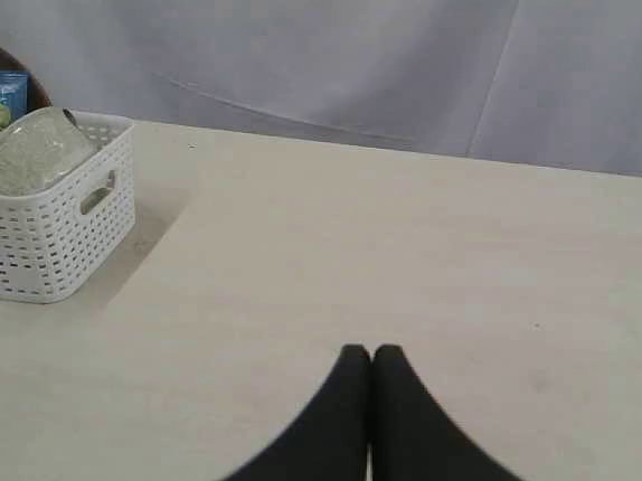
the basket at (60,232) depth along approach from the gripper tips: 26.3 centimeters.
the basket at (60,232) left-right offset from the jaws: 20.2 centimeters left.
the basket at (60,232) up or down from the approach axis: Down.
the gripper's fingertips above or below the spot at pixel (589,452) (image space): Above.
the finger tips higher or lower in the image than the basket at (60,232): Lower.
